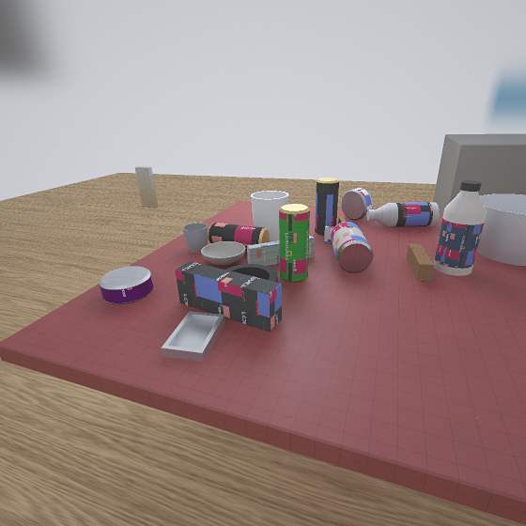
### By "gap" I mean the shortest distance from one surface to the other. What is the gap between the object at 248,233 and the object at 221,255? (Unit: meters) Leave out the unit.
0.012

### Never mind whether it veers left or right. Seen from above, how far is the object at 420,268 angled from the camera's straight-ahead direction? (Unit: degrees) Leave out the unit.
12

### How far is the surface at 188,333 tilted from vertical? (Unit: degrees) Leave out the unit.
89

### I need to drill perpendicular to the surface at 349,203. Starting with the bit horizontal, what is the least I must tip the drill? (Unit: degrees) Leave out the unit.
0

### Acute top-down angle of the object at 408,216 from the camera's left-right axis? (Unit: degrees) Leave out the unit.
4

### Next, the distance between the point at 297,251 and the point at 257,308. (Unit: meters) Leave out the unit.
0.155

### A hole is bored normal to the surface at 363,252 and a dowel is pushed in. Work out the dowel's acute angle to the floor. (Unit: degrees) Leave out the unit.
1

